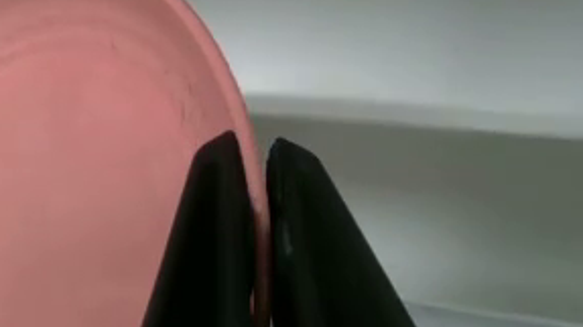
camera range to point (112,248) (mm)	143
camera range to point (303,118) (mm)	252
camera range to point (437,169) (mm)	533
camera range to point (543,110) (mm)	237
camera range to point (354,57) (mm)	257
